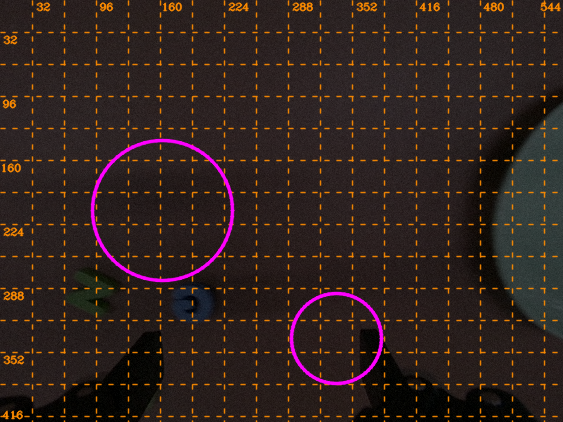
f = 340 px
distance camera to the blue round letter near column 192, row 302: 260 millimeters.
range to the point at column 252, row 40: 229 millimeters.
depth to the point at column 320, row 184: 248 millimeters.
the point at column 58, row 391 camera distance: 284 millimeters.
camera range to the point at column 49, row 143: 243 millimeters.
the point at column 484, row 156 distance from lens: 243 millimeters.
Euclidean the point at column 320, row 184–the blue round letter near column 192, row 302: 131 millimeters.
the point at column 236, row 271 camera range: 261 millimeters.
